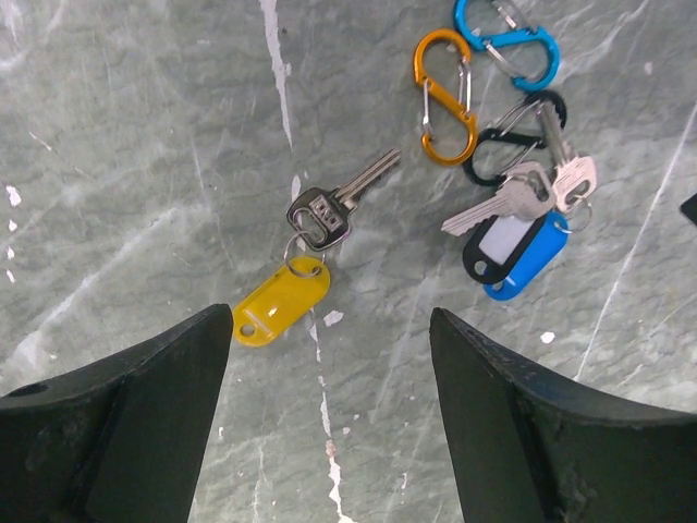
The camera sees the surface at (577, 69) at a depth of 7.1 in.
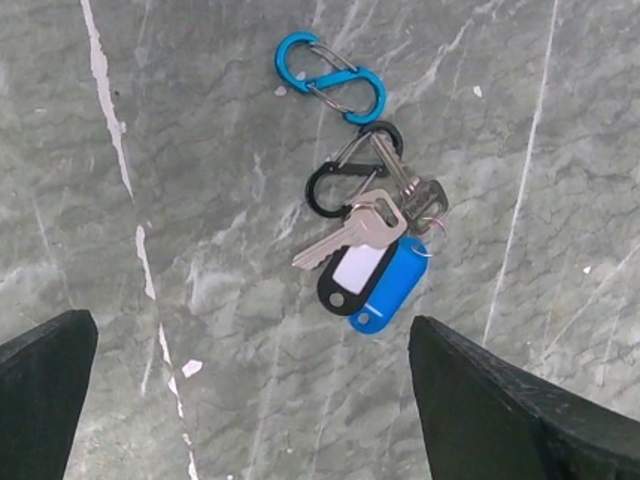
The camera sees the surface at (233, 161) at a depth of 9.5 in.
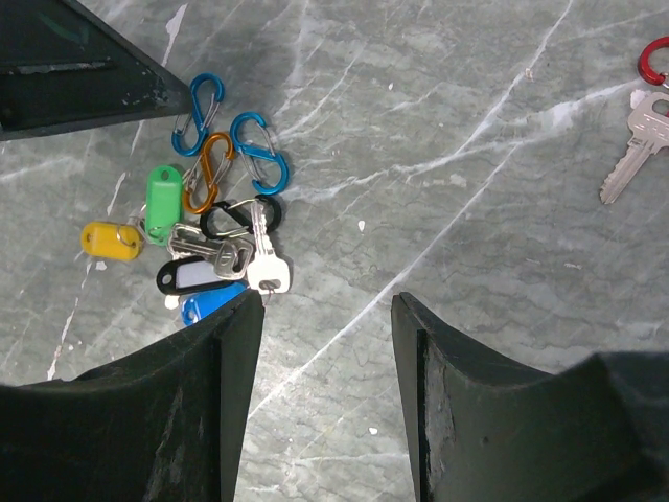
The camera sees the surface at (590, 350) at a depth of 7.4 in.
